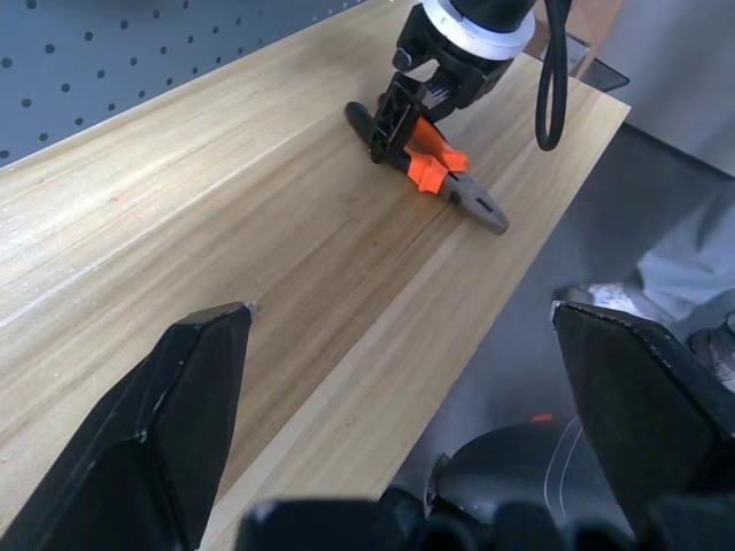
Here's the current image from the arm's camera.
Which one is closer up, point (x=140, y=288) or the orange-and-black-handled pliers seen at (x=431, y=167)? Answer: point (x=140, y=288)
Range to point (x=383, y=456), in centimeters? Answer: about 21.8 cm
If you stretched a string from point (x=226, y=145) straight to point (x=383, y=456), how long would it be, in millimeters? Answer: about 233 mm
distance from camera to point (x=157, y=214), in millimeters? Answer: about 275 mm
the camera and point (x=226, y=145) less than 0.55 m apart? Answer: yep
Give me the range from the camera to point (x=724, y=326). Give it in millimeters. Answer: about 1044 mm
